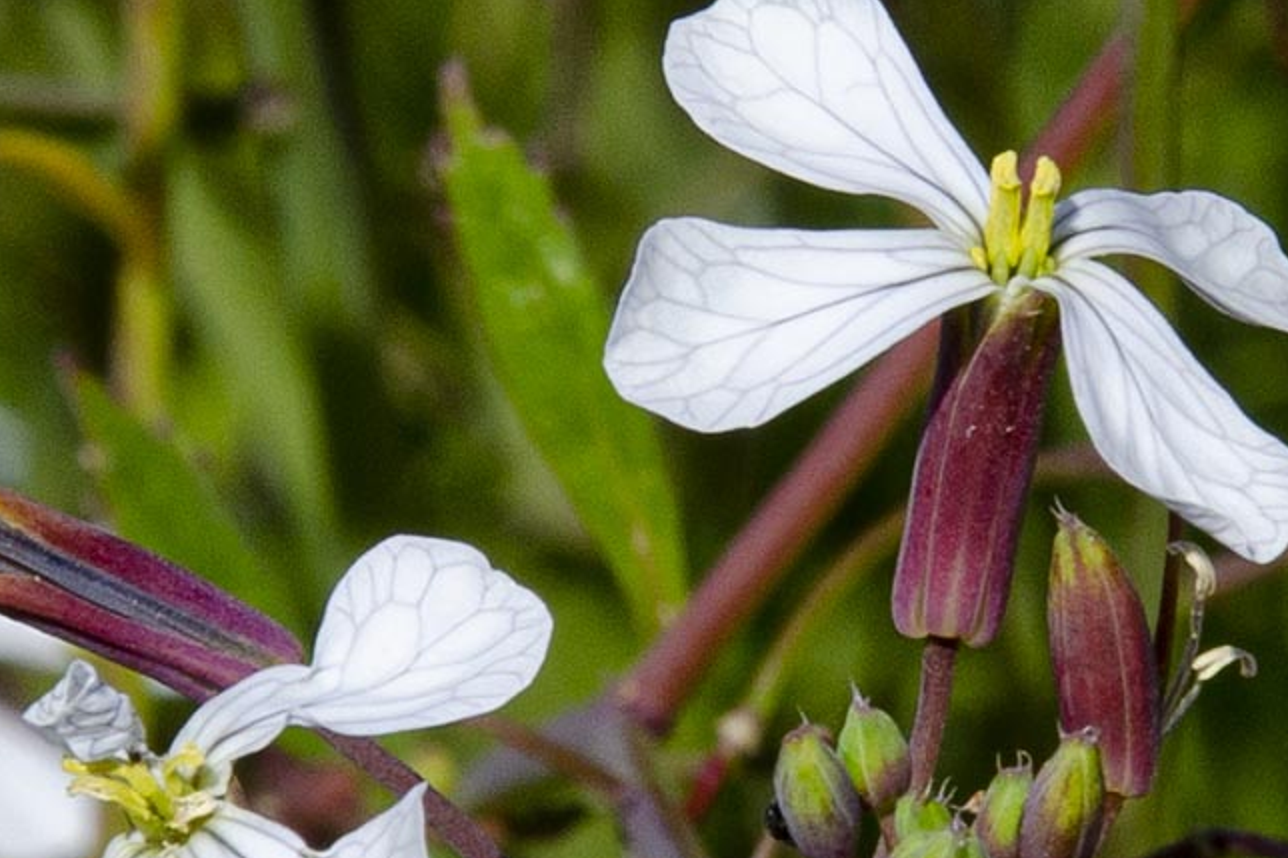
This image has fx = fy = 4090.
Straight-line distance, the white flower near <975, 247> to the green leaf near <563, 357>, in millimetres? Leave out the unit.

34

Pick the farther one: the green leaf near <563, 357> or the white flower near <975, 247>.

green leaf

